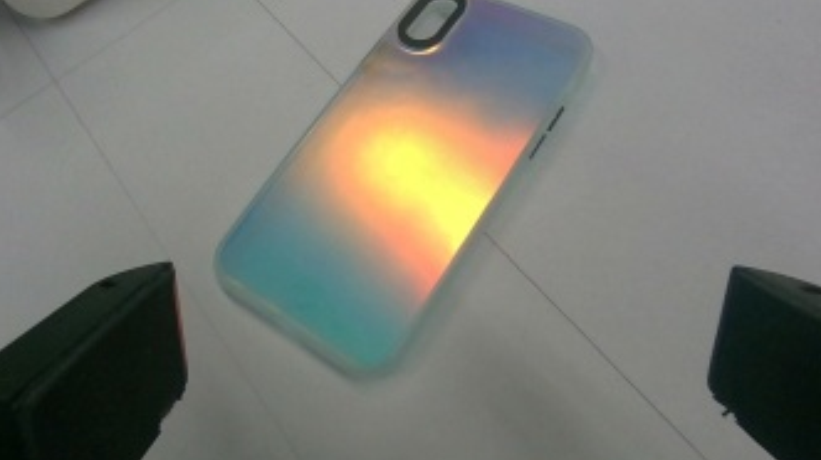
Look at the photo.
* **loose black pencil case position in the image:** Not in this picture
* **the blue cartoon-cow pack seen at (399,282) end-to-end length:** Not in this picture
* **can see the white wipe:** No
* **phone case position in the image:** (404,181)
